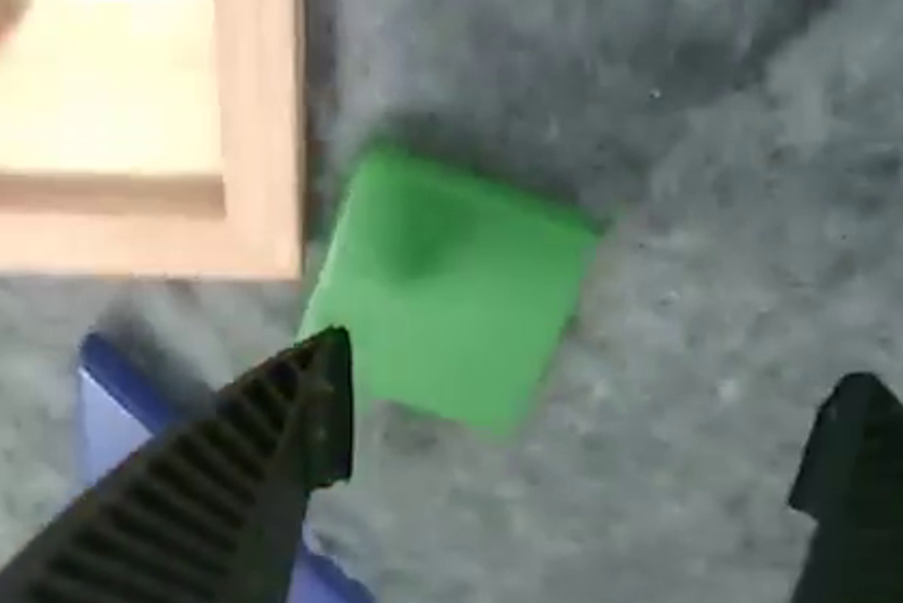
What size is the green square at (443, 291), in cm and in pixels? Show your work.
Actual size ≈ 3.6 cm
Endpoints: (329, 251), (561, 334)
Apparent size = √((561 - 329)² + (334 - 251)²) = 246 px
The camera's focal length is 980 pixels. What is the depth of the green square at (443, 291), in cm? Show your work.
Distance from the camera = focal length × actual size / apparent size = 980 × 3.6 / 246 = 14.3 cm
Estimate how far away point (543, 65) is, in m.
0.14
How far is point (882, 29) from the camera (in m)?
0.13
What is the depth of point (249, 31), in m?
0.13
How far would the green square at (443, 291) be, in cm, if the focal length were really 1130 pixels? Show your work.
Distance from the camera = focal length × actual size / apparent size = 1130 × 3.6 / 246 = 16.5 cm
